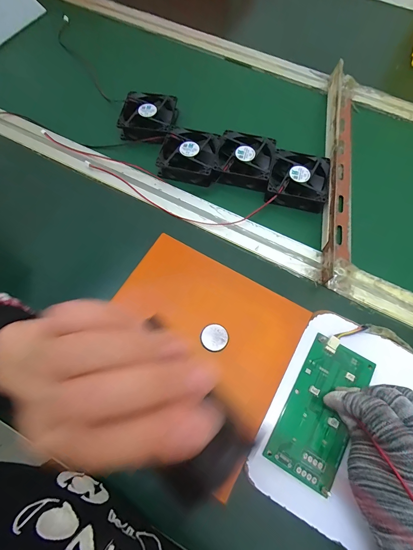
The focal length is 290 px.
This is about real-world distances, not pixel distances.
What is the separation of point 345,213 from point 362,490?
31.4cm

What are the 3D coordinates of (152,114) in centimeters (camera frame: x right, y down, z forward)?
(-8.3, -24.7, 44.0)

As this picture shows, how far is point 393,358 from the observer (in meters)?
0.304

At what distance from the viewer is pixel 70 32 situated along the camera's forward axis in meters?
0.558

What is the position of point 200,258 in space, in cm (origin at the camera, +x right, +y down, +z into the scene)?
(-0.8, -2.0, 35.8)

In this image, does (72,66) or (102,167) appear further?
(72,66)

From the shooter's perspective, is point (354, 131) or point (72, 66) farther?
point (72, 66)

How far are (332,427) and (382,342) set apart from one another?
0.106 m

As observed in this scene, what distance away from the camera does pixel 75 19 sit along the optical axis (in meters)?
0.558

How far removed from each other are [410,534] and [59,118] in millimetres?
994

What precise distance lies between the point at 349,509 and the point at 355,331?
0.530 feet

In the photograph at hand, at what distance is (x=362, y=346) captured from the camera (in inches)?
12.05

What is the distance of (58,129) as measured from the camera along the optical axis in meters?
0.797

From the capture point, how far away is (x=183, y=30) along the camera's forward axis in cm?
55.0

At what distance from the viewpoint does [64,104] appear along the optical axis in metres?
0.759

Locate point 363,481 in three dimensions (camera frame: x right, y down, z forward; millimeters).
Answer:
(122, 161, 222)

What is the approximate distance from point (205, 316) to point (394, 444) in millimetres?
201

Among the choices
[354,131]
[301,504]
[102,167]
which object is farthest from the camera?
[354,131]

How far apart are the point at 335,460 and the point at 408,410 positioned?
0.086 m

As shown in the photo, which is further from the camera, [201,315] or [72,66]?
[72,66]

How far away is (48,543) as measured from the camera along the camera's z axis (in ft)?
0.596

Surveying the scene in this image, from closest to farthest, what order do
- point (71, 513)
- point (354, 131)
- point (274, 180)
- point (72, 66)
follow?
point (71, 513), point (274, 180), point (354, 131), point (72, 66)

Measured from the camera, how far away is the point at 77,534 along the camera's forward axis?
0.631ft
